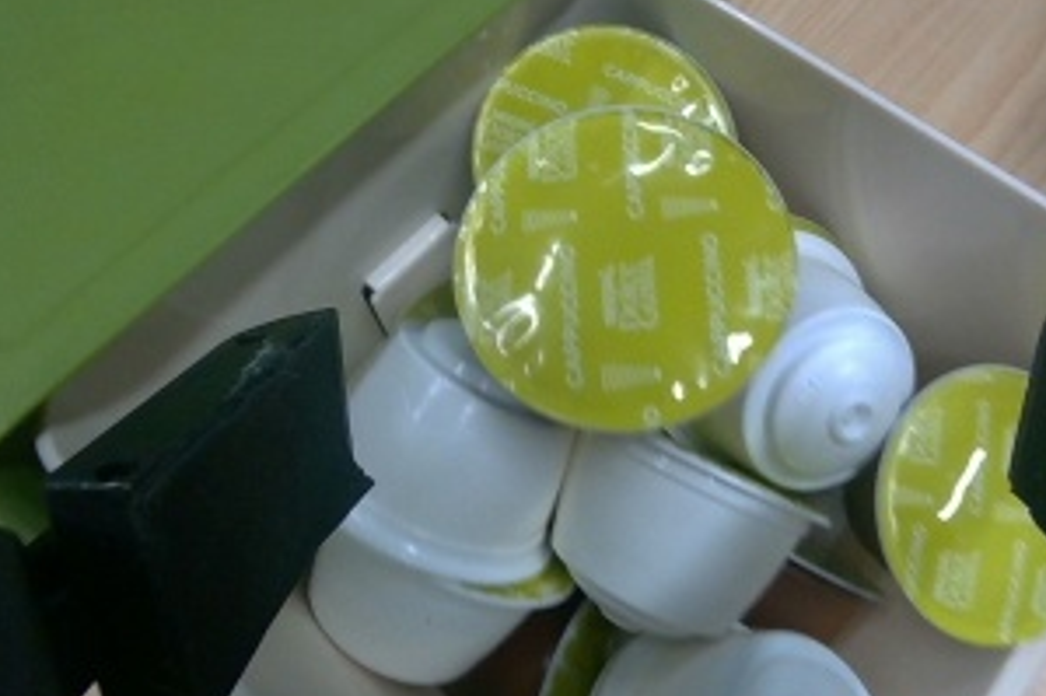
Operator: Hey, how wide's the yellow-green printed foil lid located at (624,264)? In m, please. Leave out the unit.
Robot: 0.05
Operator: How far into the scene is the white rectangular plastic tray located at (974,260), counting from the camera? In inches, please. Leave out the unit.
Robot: 6
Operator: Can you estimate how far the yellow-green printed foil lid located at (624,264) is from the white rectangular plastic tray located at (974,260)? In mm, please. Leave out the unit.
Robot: 72
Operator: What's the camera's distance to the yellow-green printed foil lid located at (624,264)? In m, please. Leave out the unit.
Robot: 0.12
